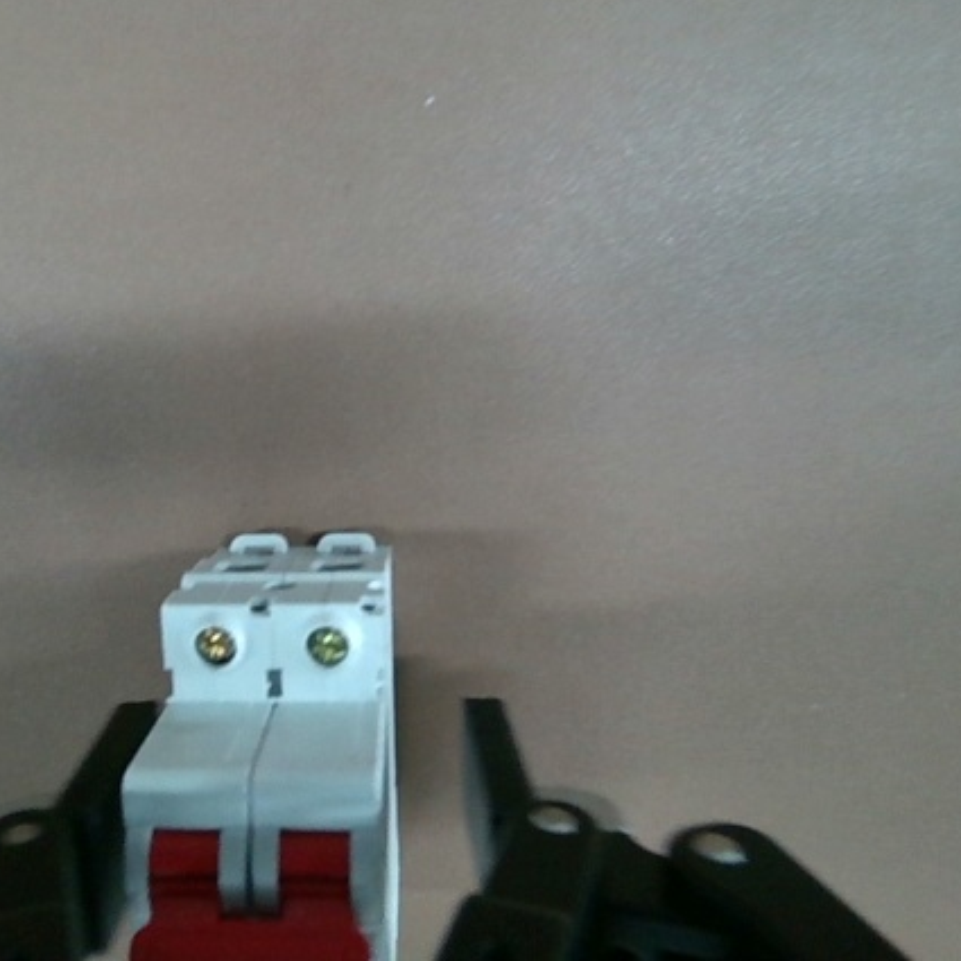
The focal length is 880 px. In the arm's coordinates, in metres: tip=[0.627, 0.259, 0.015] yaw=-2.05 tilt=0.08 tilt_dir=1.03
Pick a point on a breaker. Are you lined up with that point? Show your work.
Breaker: pixel (258, 790)
Where the gripper would land: (309, 740)
Error right in the image ≈ 0.001 m
Error up in the image ≈ 0.018 m, after correcting for the viewing angle (in raw pixels, the point is below the landing spot)
Image right, in the arm's axes = (cos(yaw), sin(yaw)) = (cos(-2.05), sin(-2.05)) = (-0.461, -0.887)
Image up, in the arm's axes = (-sin(yaw), cos(yaw)) = (0.887, -0.461)
Move = error right · image right + error up · image up = 0.001 · (-0.461, -0.887) + 0.018 · (0.887, -0.461) = (0.016, -0.009) m
New position = tip + move = (0.627, 0.259) + (0.016, -0.009) = (0.643, 0.250) m
Distance to move = √(0.016² + (-0.009)²) = 0.018 m
Lined up (within 0.02 m)? 0.018 < 0.02, so yes
